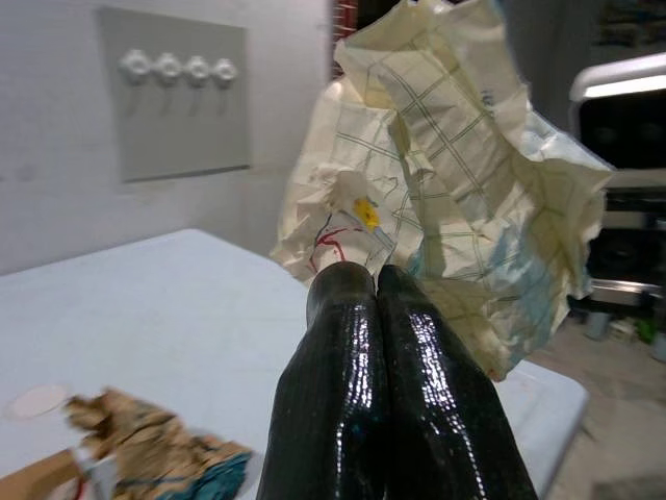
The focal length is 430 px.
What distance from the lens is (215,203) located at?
92.7cm

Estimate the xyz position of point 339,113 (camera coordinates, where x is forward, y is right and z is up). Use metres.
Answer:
(0.114, 0.001, 0.037)

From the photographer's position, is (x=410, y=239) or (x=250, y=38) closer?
(x=410, y=239)

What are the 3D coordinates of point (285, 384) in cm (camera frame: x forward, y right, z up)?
(6.5, -0.8, -2.1)

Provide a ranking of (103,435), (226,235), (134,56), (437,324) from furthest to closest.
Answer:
(226,235)
(134,56)
(103,435)
(437,324)

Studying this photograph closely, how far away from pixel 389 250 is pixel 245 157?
35.11 inches

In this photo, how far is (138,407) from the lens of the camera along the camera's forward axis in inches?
11.71

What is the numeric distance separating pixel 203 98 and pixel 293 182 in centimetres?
83.3

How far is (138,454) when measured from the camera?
0.899 ft

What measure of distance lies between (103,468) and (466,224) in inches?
13.62

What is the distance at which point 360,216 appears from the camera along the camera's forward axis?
0.370 ft

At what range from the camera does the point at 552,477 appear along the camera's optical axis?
32.8 cm

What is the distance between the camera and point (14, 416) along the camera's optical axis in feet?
1.23

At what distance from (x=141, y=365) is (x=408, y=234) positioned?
428 mm

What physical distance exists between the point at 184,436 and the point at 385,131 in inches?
11.24

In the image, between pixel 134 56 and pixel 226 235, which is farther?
pixel 226 235

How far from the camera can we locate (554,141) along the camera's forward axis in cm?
11.7

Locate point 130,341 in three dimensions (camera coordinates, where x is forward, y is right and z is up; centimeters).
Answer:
(49.4, -24.6, -10.8)

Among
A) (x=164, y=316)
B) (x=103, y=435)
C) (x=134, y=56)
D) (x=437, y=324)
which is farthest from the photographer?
(x=134, y=56)

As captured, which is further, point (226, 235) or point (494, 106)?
point (226, 235)

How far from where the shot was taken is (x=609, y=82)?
0.569 ft

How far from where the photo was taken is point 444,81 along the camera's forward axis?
0.349 feet

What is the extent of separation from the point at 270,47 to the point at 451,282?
95.3 cm
